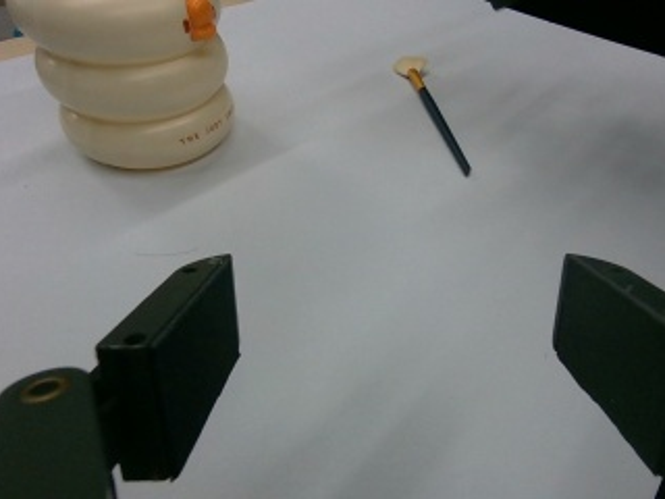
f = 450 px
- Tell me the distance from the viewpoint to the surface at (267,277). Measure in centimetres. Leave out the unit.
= 22.5
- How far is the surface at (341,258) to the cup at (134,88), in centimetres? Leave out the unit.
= 13.8
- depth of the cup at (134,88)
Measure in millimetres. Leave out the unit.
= 238
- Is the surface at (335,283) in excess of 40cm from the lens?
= no
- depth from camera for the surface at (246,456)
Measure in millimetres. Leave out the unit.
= 166
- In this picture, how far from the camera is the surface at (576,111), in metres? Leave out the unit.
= 0.362
